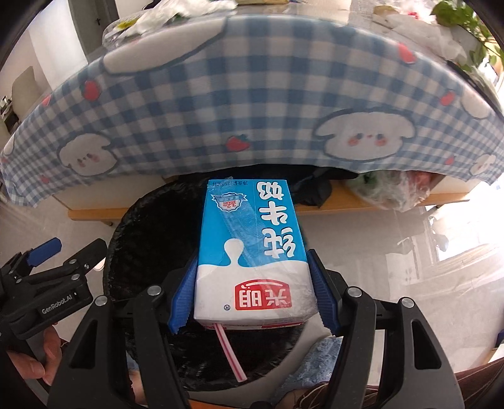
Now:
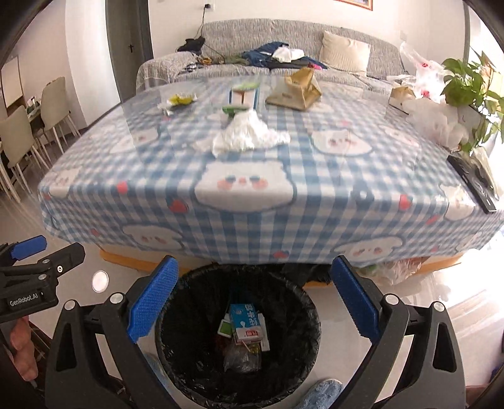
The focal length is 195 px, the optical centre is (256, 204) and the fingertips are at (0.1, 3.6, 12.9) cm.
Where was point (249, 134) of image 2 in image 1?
[180, 3]
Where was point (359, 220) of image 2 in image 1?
[344, 66]
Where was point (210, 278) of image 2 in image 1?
[164, 205]
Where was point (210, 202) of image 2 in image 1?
[121, 66]
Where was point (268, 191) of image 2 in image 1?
[189, 25]
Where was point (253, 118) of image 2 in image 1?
out of view
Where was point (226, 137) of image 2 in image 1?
[152, 12]
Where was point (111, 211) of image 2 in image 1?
[44, 136]
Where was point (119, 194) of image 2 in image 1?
[44, 108]
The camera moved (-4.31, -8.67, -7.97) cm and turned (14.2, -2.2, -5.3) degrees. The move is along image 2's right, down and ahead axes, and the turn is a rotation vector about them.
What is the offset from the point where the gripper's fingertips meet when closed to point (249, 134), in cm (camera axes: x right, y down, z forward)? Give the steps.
Same point in image 1: (180, 3)
Lens distortion: too large to triangulate
Estimated depth ≈ 22.4 cm
Right of the camera ≈ -0.8 cm
Down from the camera ≈ -8.5 cm
From the fingertips = (right, down, depth) - fingertips = (-0.8, -8.5, 22.4) - (0.1, 3.6, 12.9) = (-0.9, -12.1, 9.5) cm
Between the fingers? no
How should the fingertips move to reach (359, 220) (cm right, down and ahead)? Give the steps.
Same point in image 1: (344, 66)
Lens distortion: too large to triangulate
Estimated depth ≈ 20.5 cm
Right of the camera ≈ 12.1 cm
Down from the camera ≈ 1.8 cm
From the fingertips = (right, down, depth) - fingertips = (12.1, 1.8, 20.5) - (0.1, 3.6, 12.9) = (12.0, -1.8, 7.6) cm
Between the fingers? no
